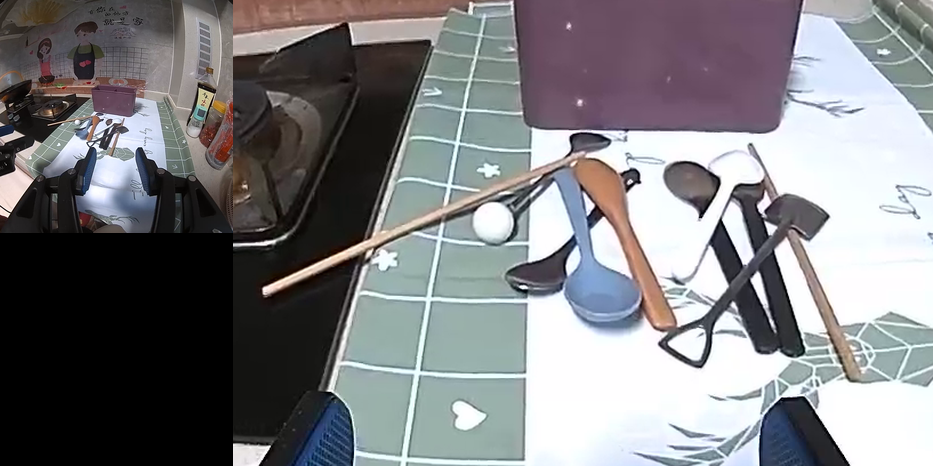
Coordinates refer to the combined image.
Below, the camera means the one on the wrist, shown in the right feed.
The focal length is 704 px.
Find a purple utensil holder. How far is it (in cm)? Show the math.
Pixel: (657, 50)
Edges: (515, 34), (795, 40)
Size in the image = √((795 - 515)² + (40 - 34)²) = 280 px
Real size ≈ 18.2 cm
Distance from the camera = focal length × real size / size in the image = 704 × 18.2 / 280 = 45.8 cm
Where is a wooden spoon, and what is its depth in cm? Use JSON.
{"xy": [629, 233], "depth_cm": 37.7}
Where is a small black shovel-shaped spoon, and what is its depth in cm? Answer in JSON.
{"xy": [740, 284], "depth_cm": 34.4}
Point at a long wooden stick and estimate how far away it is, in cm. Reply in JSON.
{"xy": [427, 228], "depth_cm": 38.7}
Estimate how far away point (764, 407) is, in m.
0.286
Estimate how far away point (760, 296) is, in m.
0.341
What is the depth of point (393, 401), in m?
0.291
